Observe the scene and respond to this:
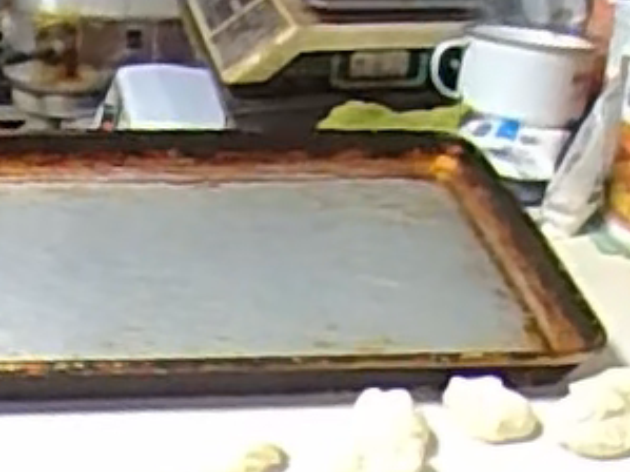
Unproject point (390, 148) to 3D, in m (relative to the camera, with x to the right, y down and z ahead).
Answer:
(0.077, -0.089, 1.329)

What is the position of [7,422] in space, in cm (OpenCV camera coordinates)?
(-22.2, 13.5, 92.0)

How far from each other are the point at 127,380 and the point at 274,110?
68.4 cm

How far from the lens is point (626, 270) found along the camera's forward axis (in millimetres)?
1173

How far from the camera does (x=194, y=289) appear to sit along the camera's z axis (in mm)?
1085

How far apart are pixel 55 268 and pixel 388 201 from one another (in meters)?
0.344

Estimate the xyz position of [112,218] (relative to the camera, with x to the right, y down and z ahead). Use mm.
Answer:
(-192, -17, 1220)

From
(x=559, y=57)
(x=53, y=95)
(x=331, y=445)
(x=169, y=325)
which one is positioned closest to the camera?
(x=331, y=445)

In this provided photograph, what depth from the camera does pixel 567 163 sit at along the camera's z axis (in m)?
1.223

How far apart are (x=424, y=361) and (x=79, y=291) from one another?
0.314 metres

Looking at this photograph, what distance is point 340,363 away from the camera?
94.5 centimetres

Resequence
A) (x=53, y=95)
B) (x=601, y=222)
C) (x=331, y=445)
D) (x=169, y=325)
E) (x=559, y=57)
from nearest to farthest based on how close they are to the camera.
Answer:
(x=331, y=445), (x=169, y=325), (x=601, y=222), (x=559, y=57), (x=53, y=95)

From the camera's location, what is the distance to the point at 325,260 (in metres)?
1.146

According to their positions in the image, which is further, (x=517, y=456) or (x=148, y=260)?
(x=148, y=260)

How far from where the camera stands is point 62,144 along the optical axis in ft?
4.237

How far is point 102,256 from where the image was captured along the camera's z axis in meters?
1.139

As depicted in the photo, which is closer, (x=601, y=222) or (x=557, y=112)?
(x=601, y=222)

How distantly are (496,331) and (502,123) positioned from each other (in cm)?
36.9

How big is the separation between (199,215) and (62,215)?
138 mm

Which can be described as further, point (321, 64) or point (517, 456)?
point (321, 64)

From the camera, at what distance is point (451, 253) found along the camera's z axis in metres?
1.171

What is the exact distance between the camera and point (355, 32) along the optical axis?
4.789 feet

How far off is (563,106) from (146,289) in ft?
1.808
